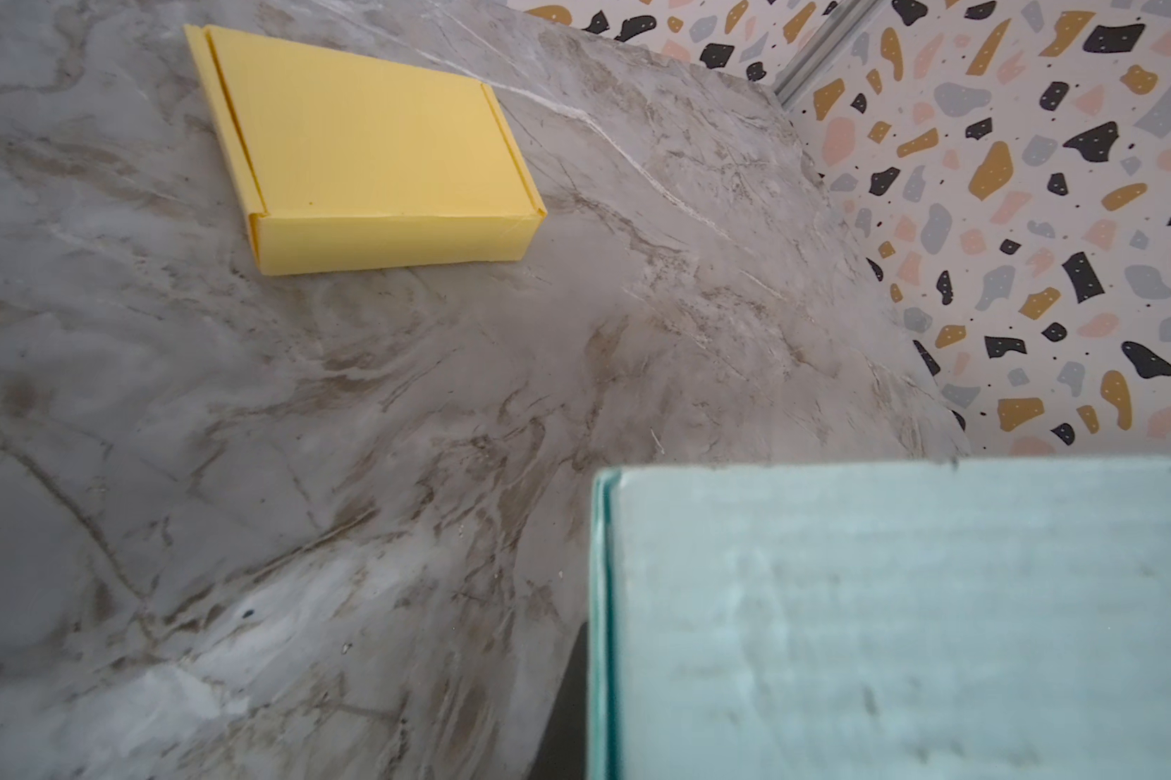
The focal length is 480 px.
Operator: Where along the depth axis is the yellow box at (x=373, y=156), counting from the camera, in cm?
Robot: 24.6 cm
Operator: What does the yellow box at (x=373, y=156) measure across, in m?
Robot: 0.152 m
